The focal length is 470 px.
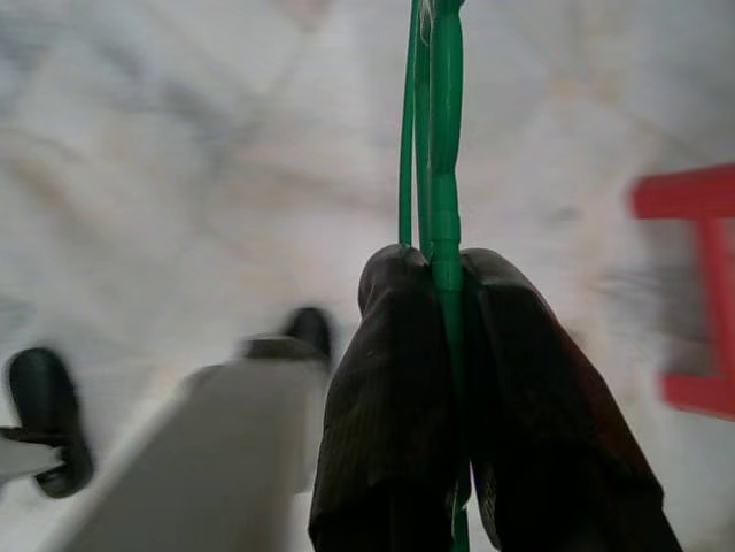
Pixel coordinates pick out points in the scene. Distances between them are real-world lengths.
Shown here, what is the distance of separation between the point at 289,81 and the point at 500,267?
0.627 m

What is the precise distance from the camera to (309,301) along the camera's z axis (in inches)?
24.82

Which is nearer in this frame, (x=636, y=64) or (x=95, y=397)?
(x=95, y=397)

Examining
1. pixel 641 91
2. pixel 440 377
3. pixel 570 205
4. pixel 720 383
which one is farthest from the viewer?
pixel 641 91

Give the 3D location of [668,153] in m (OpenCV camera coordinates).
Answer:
(0.530, -0.206, 0.812)

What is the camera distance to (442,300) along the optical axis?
0.077 m

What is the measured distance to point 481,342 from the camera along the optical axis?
66 millimetres

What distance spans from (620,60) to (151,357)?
2.962 ft

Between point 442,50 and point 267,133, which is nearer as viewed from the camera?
point 442,50

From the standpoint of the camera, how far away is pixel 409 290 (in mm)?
73

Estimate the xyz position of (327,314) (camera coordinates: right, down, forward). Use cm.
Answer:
(-5.5, 6.0, 63.2)

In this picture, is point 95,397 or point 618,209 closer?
point 95,397

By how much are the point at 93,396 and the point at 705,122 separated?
1.093 metres

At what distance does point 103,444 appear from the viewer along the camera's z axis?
23.73 inches

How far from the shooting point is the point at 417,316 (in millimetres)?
68

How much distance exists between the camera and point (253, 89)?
63.0cm

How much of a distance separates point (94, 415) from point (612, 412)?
68.8cm

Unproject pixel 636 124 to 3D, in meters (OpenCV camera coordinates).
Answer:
(0.470, -0.255, 0.807)

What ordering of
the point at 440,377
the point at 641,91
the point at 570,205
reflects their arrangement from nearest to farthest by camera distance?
the point at 440,377
the point at 570,205
the point at 641,91

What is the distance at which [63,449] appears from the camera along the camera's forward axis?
22.60 inches

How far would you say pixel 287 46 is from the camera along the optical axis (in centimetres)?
63.6

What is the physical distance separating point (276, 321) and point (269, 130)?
0.259 m
